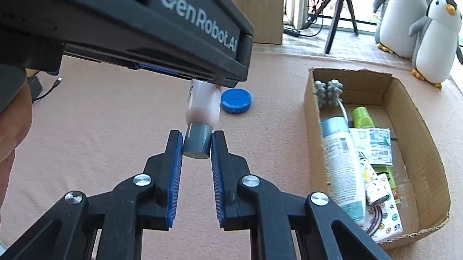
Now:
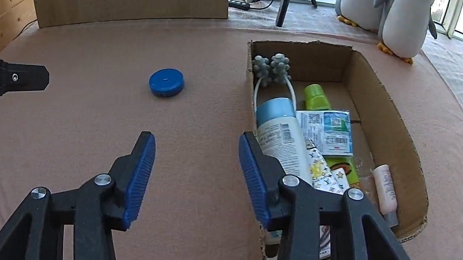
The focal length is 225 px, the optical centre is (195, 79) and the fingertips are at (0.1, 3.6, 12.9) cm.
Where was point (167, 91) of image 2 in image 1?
[237, 108]
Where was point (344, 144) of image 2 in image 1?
[386, 156]
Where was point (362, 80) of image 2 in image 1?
[399, 103]
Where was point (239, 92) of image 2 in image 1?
[299, 112]
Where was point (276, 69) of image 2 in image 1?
[331, 93]
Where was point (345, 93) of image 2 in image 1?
[385, 114]
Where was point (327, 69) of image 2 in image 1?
[371, 93]
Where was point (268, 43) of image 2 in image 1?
[325, 70]
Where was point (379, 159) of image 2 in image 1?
[411, 170]
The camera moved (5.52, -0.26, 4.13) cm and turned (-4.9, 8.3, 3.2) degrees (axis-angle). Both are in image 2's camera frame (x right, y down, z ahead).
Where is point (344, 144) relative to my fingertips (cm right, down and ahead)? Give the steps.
Match in image 1: (386, 156)
Lens distortion: too large to triangulate
Depth by eye ≈ 19.1 cm
Right of the camera ≈ 15.6 cm
Down from the camera ≈ 6.9 cm
Offset = (right, down, depth) - fingertips = (15.6, 6.9, 19.1) - (0.1, 3.6, 12.9) = (15.5, 3.3, 6.2) cm
Would the fingertips close on that exact spot? no
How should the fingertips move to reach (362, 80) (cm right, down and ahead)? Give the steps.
Match in image 1: (399, 103)
Lens distortion: too large to triangulate
Depth by eye ≈ 24.7 cm
Right of the camera ≈ 23.0 cm
Down from the camera ≈ 0.1 cm
Offset = (right, down, depth) - fingertips = (23.0, 0.1, 24.7) - (0.1, 3.6, 12.9) = (22.9, -3.5, 11.8) cm
Would the fingertips close on that exact spot? no
